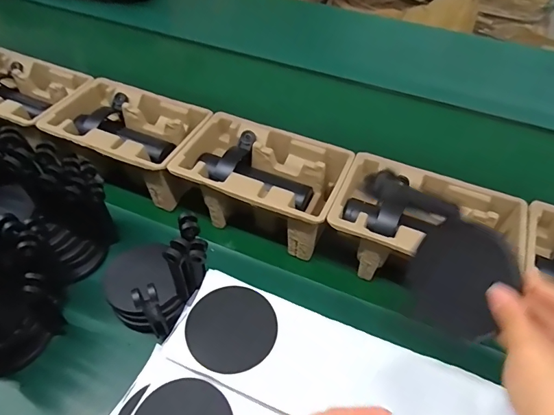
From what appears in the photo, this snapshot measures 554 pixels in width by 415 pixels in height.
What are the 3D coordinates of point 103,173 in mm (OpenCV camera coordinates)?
(-289, -56, 687)

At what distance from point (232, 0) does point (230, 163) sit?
3.623 ft

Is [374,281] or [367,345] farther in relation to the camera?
[374,281]

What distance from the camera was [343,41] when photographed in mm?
1678

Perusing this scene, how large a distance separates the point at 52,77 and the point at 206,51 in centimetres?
74.5

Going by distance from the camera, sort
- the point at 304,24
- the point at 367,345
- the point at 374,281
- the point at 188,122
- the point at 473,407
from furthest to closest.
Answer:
1. the point at 304,24
2. the point at 188,122
3. the point at 374,281
4. the point at 367,345
5. the point at 473,407

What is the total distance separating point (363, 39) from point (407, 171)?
1298 mm

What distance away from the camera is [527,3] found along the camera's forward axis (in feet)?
5.673

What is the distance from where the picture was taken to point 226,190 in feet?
1.779

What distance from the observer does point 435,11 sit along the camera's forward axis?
181.4 cm

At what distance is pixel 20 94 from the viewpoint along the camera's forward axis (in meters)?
0.730

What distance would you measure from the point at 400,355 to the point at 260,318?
0.481 ft

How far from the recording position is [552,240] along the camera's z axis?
53.2 centimetres

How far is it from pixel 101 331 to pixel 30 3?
3.348 ft

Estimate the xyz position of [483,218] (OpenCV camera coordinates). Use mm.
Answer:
(258, 13, 524)

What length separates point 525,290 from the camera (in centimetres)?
32.3

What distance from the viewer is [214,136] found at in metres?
0.633

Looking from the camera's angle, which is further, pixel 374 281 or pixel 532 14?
pixel 532 14

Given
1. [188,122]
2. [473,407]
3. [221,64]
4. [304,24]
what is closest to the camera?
[473,407]

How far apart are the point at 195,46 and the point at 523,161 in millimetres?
1036

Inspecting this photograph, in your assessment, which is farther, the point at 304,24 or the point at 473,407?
the point at 304,24

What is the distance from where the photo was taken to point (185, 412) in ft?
1.281

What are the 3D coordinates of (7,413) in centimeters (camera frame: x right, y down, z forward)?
(-30.0, 22.9, 45.7)
